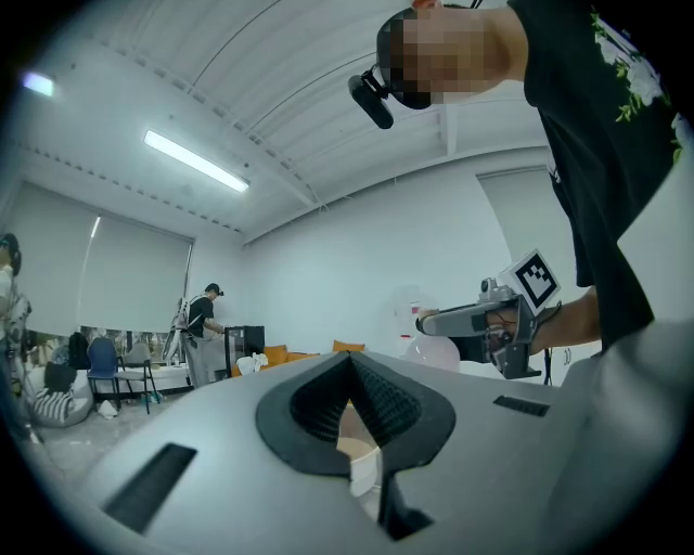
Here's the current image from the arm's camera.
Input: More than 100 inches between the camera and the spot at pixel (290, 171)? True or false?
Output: false
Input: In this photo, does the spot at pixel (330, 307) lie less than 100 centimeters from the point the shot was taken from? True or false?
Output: false
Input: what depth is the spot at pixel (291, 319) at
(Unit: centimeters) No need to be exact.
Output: around 248 centimeters
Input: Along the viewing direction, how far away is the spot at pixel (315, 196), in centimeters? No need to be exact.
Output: around 238 centimeters
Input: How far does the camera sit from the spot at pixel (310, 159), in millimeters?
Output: around 1802 millimeters
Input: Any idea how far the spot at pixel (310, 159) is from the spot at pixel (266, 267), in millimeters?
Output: around 2074 millimeters
